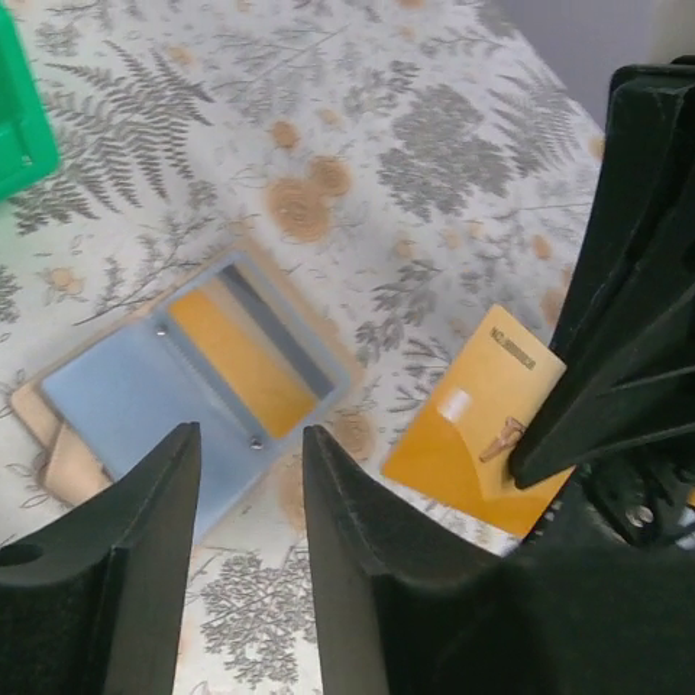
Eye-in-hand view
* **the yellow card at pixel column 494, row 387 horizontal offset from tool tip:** right 2.6in
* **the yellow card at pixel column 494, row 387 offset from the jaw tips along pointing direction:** 0.9in
